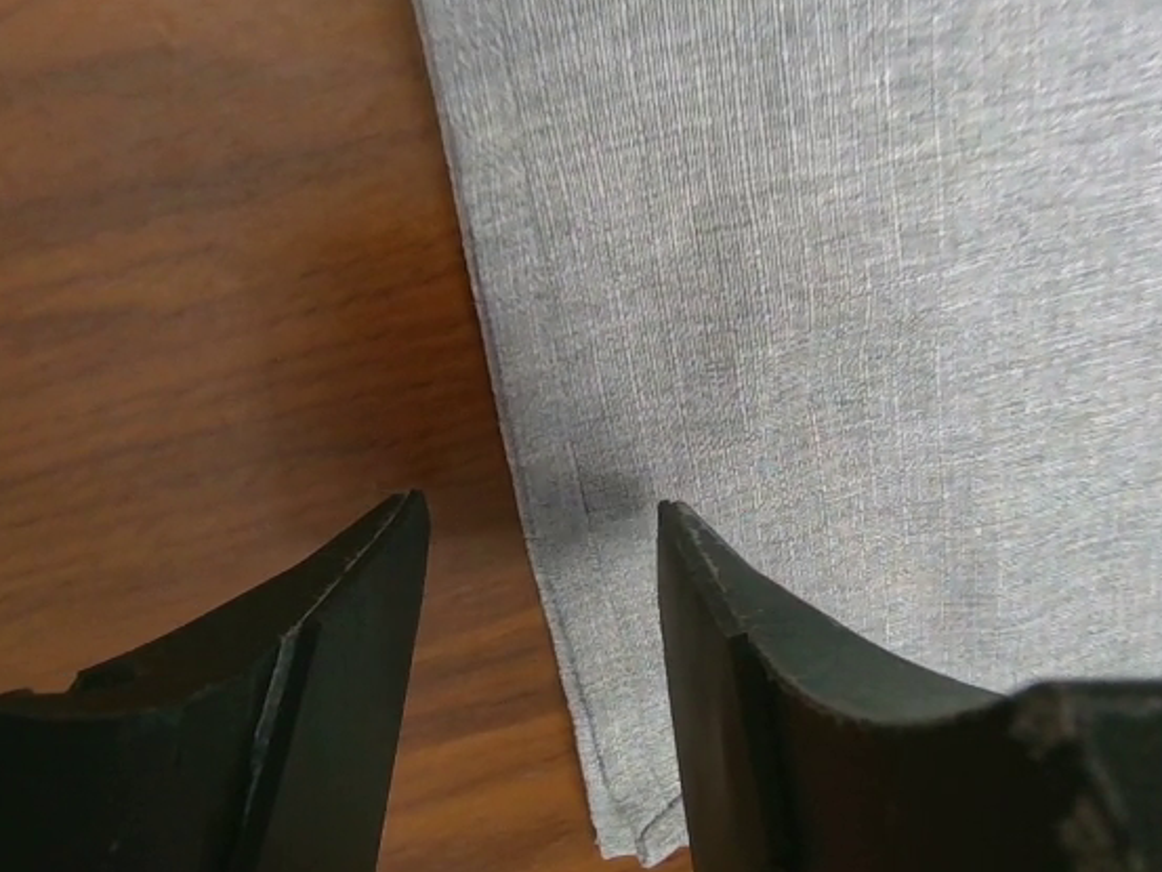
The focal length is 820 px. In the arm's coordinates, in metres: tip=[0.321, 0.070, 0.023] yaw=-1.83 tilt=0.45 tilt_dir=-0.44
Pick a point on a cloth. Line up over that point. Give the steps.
Cloth: pixel (849, 179)
Spot straight below the gripper: (536, 481)
Error right in the image ≈ 0.055 m
Error up in the image ≈ 0.057 m
Image right, in the arm's axes = (cos(yaw), sin(yaw)) = (cos(-1.83), sin(-1.83)) = (-0.256, -0.967)
Image up, in the arm's axes = (-sin(yaw), cos(yaw)) = (0.967, -0.256)
Move = error right × image right + error up × image up = 0.055 × (-0.256, -0.967) + 0.057 × (0.967, -0.256) = (0.041, -0.068) m
Goal = tip + move = (0.321, 0.070) + (0.041, -0.068) = (0.362, 0.002) m
Distance to move = √(0.041² + (-0.068)²) = 0.079 m
Lined up to begin with (within 0.02 m)? 0.079 ≥ 0.02, so no
